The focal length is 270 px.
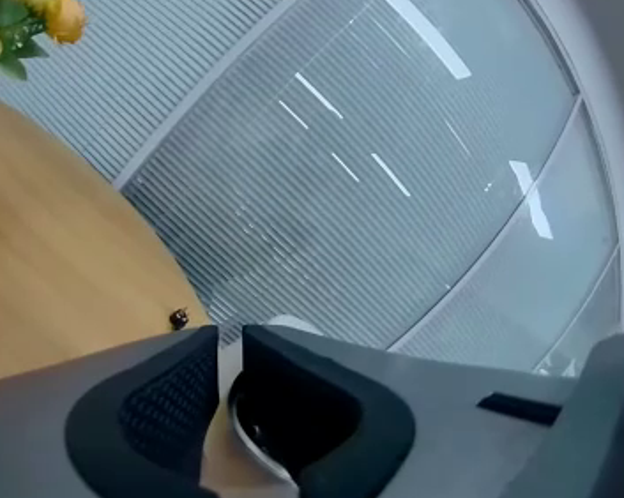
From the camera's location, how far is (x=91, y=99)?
498 millimetres

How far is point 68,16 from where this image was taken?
7.5 cm

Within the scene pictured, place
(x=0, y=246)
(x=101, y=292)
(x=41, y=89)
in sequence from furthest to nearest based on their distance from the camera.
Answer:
(x=41, y=89) → (x=101, y=292) → (x=0, y=246)

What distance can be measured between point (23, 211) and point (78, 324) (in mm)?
211

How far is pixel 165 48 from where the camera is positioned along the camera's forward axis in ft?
1.697

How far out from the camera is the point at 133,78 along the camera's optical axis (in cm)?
51.9

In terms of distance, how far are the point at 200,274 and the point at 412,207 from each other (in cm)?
71.0

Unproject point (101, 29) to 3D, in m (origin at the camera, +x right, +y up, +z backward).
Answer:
(-0.560, 0.624, -0.431)

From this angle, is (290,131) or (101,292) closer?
(101,292)

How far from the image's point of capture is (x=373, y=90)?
2.397 ft

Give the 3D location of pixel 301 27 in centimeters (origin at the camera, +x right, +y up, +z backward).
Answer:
(1.0, 62.1, -61.2)

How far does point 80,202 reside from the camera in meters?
0.397

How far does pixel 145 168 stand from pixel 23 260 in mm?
487

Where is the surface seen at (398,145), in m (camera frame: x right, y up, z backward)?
(0.279, 0.307, -0.806)

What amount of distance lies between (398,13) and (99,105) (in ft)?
3.186

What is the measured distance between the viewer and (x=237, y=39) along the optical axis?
569 millimetres

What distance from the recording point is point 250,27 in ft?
1.856

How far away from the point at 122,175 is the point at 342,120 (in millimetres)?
660

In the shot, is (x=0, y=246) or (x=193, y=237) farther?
(x=193, y=237)

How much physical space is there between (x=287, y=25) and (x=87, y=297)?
82.2 cm

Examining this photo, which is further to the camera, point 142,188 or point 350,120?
point 350,120

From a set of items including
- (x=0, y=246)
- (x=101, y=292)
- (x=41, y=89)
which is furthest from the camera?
(x=41, y=89)

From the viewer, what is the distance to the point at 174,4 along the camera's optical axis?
0.477 m
